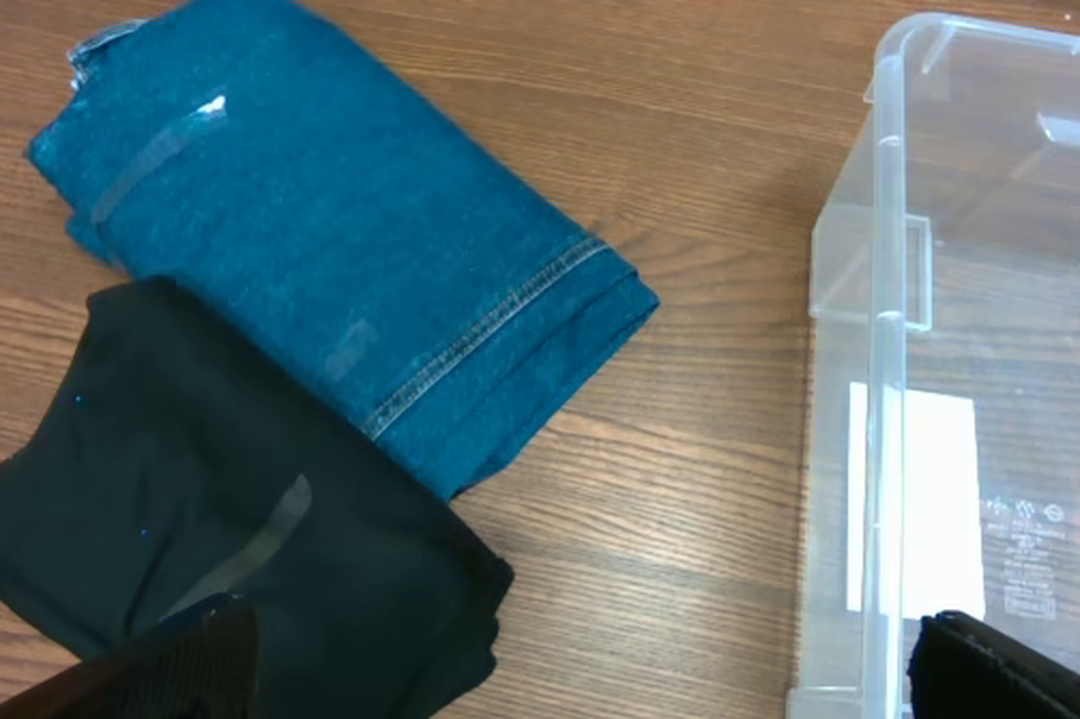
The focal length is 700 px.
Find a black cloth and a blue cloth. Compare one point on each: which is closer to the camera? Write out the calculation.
Black cloth: pixel (185, 447), depth ≈ 31.3 cm
Blue cloth: pixel (267, 174), depth ≈ 35.5 cm
Compare the depths: 31.3 < 35.5
Answer: black cloth
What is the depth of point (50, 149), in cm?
35.0
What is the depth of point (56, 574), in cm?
30.7
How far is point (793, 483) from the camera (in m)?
0.38
